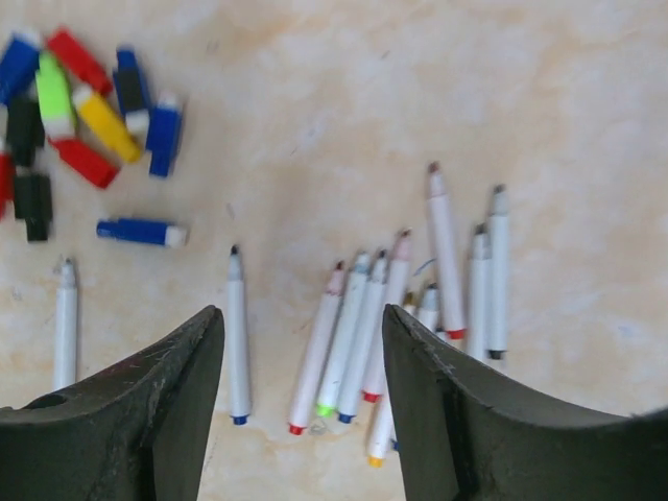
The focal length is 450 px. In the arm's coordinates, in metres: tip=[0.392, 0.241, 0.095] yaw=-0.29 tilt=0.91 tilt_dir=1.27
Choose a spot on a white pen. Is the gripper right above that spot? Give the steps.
White pen: at (356, 284)
Going straight down, the gripper lands at: (303, 301)
Gap right in the picture ≈ 0.026 m
Gap up in the picture ≈ 0.009 m
Picture right, in the arm's axes = (cos(yaw), sin(yaw)) = (cos(-0.29), sin(-0.29)) = (0.958, -0.286)
Picture up, in the arm's axes = (-sin(yaw), cos(yaw)) = (0.286, 0.958)
Move = gap right · picture right + gap up · picture up = 0.026 · (0.958, -0.286) + 0.009 · (0.286, 0.958) = (0.027, 0.001) m
Goal = tip + move = (0.392, 0.241) + (0.027, 0.001) = (0.419, 0.242) m
Distance to move = √(0.027² + 0.001²) = 0.027 m
Lined up (within 0.02 m)? 0.027 ≥ 0.02, so no
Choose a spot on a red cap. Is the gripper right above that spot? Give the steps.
Red cap: at (82, 159)
Going straight down, the gripper lands at: (303, 301)
Gap right in the picture ≈ -0.106 m
Gap up in the picture ≈ 0.068 m
Picture right, in the arm's axes = (cos(yaw), sin(yaw)) = (cos(-0.29), sin(-0.29)) = (0.958, -0.286)
Picture up, in the arm's axes = (-sin(yaw), cos(yaw)) = (0.286, 0.958)
Move = gap right · picture right + gap up · picture up = -0.106 · (0.958, -0.286) + 0.068 · (0.286, 0.958) = (-0.082, 0.095) m
Goal = tip + move = (0.392, 0.241) + (-0.082, 0.095) = (0.310, 0.336) m
Distance to move = √((-0.082)² + 0.095²) = 0.125 m
Lined up (within 0.02 m)? 0.125 ≥ 0.02, so no
